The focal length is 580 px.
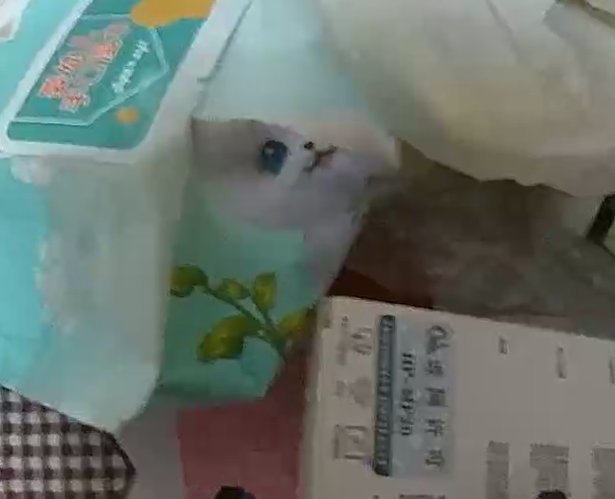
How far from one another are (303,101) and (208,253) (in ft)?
0.163

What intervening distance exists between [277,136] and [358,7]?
1.43 inches

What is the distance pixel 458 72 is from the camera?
0.115m

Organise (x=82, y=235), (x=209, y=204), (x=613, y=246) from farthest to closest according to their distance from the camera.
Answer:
1. (x=613, y=246)
2. (x=209, y=204)
3. (x=82, y=235)

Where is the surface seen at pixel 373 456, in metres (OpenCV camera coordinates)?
(0.013, 0.042, 0.113)

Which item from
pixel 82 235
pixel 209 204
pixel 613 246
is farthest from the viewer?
pixel 613 246

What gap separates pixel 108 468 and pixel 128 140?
0.272 ft

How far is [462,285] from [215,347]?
7.9 cm

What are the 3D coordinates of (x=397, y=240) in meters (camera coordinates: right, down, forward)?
(0.026, -0.003, 0.167)

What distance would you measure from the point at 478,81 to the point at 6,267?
0.112 m

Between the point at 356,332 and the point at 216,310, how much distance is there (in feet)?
0.102

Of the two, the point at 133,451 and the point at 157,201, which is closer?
the point at 157,201

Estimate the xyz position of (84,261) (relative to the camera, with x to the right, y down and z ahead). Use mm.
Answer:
(-42, 1, 104)

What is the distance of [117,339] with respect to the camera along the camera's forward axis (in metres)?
0.098

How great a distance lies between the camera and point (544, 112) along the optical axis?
0.371 ft

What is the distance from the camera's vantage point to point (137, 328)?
0.097 metres

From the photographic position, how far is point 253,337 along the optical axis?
0.125m

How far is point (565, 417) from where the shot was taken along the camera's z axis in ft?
0.401

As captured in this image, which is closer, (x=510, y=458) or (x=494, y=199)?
(x=510, y=458)

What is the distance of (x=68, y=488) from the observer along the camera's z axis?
0.428ft

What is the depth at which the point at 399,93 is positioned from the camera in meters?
0.120

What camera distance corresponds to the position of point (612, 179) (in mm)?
124

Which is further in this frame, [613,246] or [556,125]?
[613,246]
